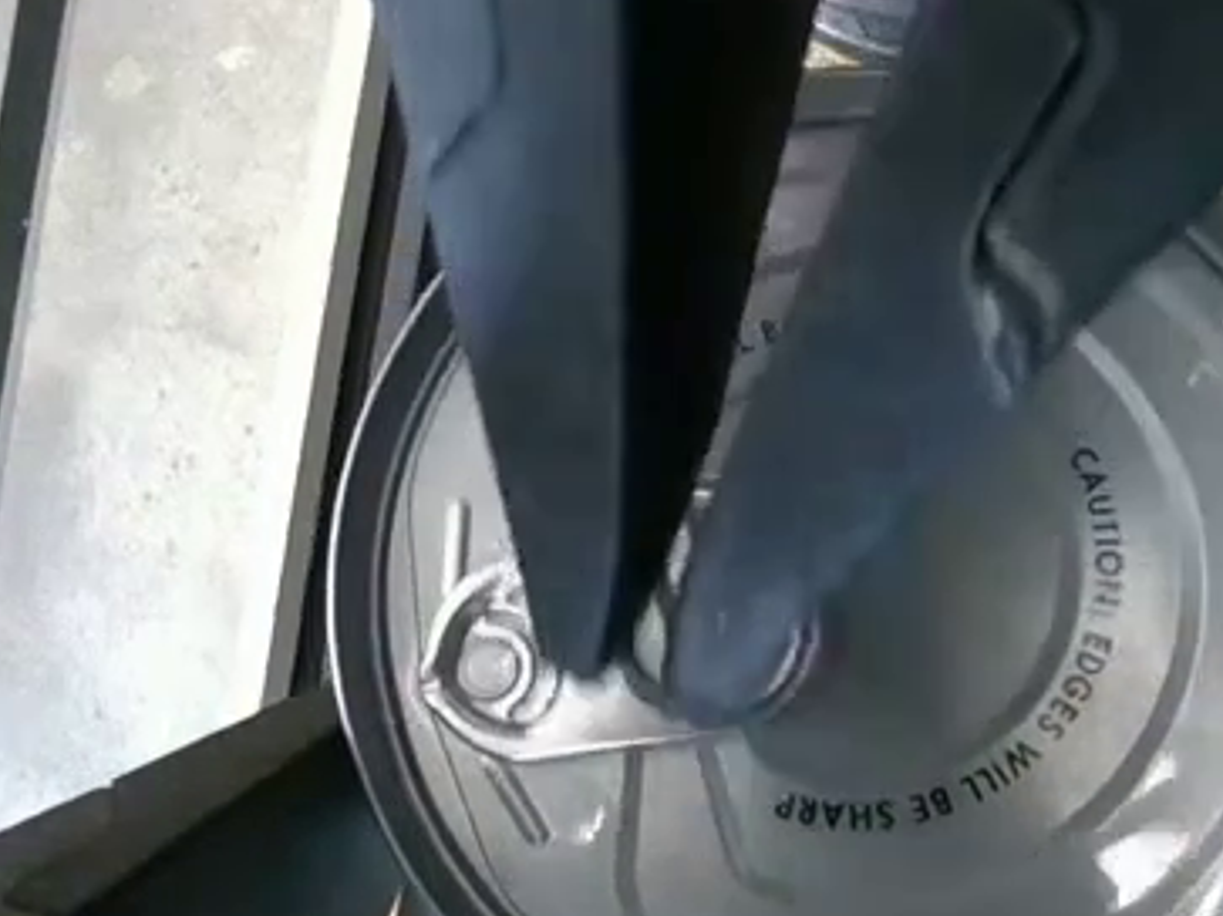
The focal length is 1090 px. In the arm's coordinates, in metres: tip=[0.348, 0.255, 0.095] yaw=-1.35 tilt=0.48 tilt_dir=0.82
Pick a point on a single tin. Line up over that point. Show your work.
Single tin: at (881, 648)
Spot straight below the gripper: (851, 695)
Error right in the image ≈ 0.008 m
Error up in the image ≈ 0.006 m
Image right, in the arm's axes = (cos(yaw), sin(yaw)) = (cos(-1.35), sin(-1.35)) = (0.219, -0.976)
Image up, in the arm's axes = (-sin(yaw), cos(yaw)) = (0.976, 0.219)
Move = error right × image right + error up × image up = 0.008 × (0.219, -0.976) + 0.006 × (0.976, 0.219) = (0.008, -0.006) m
New position = tip + move = (0.348, 0.255) + (0.008, -0.006) = (0.356, 0.249) m
Distance to move = √(0.008² + (-0.006)²) = 0.010 m
Lined up to begin with (within 0.02 m)? 0.010 < 0.02, so yes
